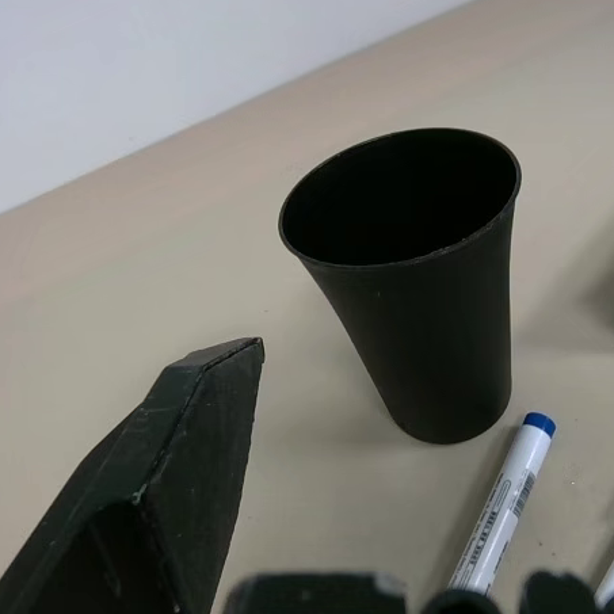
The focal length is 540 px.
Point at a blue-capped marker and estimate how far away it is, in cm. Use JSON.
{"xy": [499, 519], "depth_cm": 18.4}
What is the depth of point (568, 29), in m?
0.492
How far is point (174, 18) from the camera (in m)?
0.507
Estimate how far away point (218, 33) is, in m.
0.531
